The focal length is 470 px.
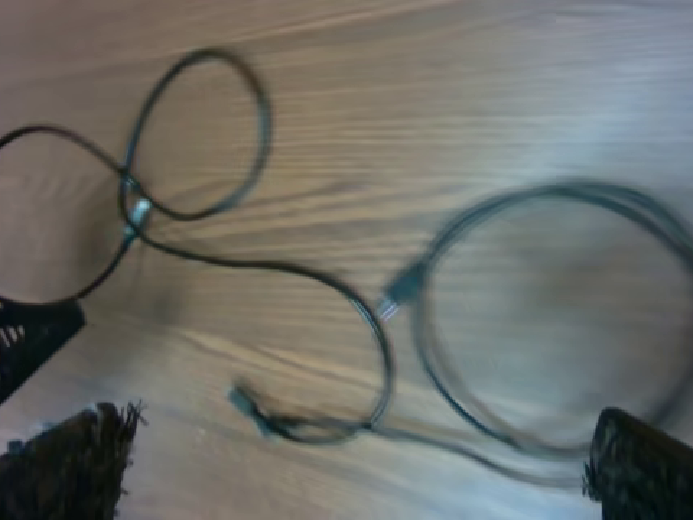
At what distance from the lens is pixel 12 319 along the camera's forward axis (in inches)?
10.50

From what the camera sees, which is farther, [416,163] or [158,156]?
[158,156]

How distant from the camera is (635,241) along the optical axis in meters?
0.22

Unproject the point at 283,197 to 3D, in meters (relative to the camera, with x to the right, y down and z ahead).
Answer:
(-0.042, -0.042, 0.317)

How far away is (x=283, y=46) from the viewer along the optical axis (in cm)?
30.2

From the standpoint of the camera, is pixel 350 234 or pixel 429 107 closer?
pixel 429 107

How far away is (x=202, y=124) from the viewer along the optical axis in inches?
13.58

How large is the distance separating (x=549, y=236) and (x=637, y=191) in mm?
45

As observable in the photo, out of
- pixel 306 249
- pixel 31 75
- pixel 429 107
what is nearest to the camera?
pixel 429 107

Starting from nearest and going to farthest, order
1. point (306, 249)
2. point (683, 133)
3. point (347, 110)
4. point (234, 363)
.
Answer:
1. point (683, 133)
2. point (347, 110)
3. point (306, 249)
4. point (234, 363)

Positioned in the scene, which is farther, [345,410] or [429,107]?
[345,410]

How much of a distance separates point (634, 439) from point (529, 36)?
0.696 feet

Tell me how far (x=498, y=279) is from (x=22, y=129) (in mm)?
465

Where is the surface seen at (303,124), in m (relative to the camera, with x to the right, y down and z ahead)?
(-0.027, -0.087, 0.302)

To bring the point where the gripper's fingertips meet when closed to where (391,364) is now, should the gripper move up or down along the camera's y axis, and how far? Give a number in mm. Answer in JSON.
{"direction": "down", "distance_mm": 31}

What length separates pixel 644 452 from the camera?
7.7 centimetres

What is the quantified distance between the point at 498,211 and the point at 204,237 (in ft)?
0.72

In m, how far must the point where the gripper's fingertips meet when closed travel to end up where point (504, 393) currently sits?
0.19

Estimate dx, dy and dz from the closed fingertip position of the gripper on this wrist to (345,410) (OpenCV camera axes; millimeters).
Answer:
(-4, 66, 219)

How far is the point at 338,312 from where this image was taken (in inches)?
12.07

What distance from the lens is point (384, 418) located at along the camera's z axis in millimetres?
300

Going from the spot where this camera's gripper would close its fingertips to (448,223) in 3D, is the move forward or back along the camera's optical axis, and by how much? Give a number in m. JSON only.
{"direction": "forward", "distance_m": 0.168}

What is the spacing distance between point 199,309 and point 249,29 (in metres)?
0.21

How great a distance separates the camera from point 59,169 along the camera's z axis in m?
0.44

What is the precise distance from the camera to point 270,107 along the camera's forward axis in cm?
31.3

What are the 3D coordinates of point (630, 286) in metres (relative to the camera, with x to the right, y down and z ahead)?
(0.139, 0.013, 0.222)

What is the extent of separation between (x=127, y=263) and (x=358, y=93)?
0.829 feet
